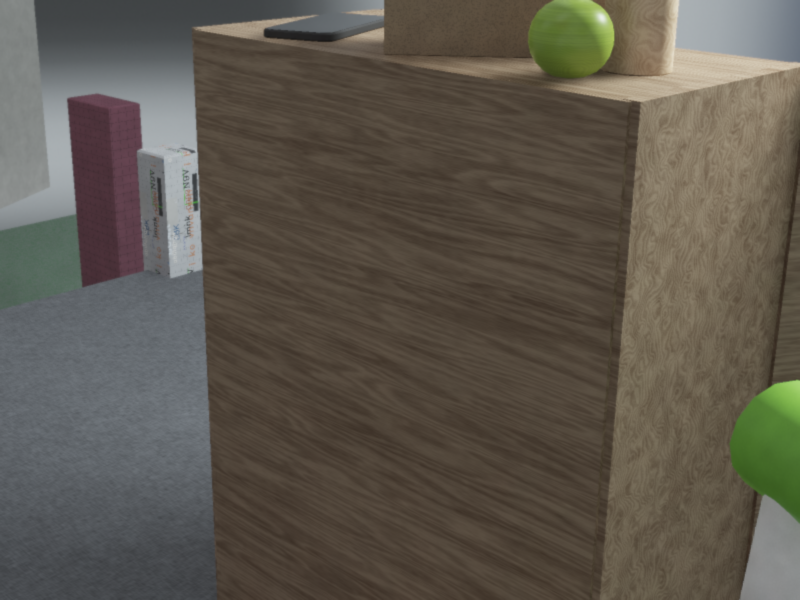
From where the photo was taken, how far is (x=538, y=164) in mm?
888

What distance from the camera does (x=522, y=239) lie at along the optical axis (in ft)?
3.00

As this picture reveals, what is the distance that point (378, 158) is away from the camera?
1.01 m

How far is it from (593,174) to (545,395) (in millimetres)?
185

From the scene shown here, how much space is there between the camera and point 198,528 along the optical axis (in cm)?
152.6

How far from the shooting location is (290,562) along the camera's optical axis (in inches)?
48.77

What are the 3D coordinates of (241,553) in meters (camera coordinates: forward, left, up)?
(1.300, 0.171, -0.274)

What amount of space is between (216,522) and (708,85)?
733mm

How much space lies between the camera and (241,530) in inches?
50.77

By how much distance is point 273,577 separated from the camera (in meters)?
1.27

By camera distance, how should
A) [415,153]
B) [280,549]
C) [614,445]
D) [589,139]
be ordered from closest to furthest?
[589,139] < [614,445] < [415,153] < [280,549]

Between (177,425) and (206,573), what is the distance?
41.1 centimetres

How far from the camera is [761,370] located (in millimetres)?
1063

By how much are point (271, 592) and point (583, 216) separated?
0.61 m

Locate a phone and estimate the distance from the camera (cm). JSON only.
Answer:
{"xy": [325, 27], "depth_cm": 110.4}

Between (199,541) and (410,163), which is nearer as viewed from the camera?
(410,163)

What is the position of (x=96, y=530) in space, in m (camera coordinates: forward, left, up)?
(1.518, 0.383, -0.291)

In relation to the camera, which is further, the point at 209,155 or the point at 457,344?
the point at 209,155
